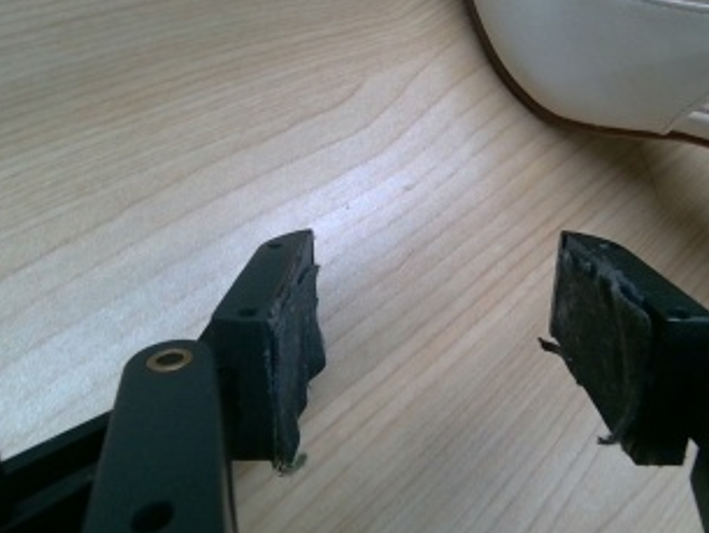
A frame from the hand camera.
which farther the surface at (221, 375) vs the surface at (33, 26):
The surface at (33, 26)
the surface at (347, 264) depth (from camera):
12.9 cm
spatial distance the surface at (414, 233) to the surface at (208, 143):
5.9 cm
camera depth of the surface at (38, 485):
6.4 cm
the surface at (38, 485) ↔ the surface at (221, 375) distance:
2.5 cm
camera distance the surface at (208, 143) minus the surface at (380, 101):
-2.0 cm
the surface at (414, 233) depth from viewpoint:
13.7 cm
